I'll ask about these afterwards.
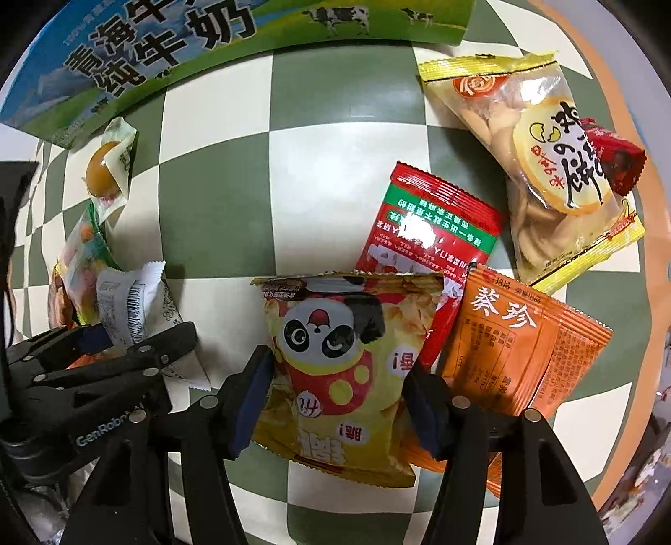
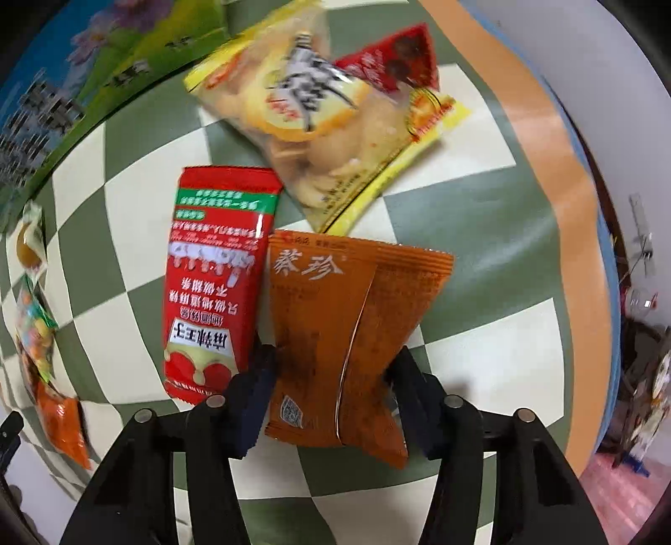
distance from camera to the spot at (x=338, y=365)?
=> 99 millimeters
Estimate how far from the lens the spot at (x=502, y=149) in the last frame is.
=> 100 millimeters
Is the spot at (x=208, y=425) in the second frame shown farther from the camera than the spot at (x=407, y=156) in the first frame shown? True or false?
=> False
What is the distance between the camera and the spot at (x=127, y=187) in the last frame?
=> 110 millimeters
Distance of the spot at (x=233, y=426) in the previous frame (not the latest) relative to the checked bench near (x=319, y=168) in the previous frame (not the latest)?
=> 111 millimeters
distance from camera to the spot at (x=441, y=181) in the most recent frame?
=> 105 millimeters
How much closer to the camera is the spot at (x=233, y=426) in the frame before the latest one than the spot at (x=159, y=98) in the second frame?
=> 39 millimeters
